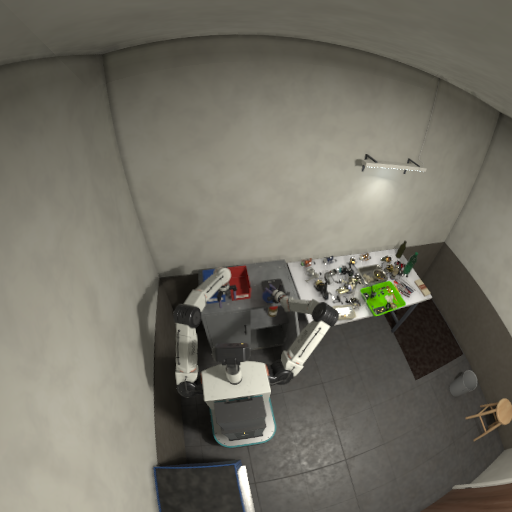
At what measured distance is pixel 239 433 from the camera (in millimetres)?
1171

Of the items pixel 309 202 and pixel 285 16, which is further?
pixel 309 202

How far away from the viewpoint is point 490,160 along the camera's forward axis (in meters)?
1.608

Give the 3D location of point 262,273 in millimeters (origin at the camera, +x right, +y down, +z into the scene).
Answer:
(53, 144, 2035)

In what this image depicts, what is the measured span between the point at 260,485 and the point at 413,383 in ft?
5.932

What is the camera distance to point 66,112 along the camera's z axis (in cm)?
64.0

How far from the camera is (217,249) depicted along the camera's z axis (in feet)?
6.401

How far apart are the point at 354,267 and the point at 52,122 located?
234.9 centimetres

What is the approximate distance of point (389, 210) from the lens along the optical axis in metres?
1.985

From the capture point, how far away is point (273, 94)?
3.930 ft

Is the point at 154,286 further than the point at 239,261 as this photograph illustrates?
No

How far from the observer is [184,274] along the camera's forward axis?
2.080 m

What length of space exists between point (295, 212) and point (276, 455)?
2029 millimetres

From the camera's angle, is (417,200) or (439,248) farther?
(439,248)

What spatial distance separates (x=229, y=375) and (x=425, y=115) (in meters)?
2.136

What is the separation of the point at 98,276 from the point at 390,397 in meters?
2.616

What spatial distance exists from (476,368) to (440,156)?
2472 millimetres

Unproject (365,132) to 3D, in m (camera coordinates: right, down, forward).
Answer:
(0.749, -0.845, 1.436)

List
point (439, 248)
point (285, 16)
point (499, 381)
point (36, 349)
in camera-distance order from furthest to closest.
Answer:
point (439, 248), point (499, 381), point (285, 16), point (36, 349)

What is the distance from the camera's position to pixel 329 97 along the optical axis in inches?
48.95

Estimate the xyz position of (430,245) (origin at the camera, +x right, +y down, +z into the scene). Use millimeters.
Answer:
(2117, -127, 2489)

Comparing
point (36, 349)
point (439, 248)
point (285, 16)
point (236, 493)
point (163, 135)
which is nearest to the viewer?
point (36, 349)

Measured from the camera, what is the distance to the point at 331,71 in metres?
1.123
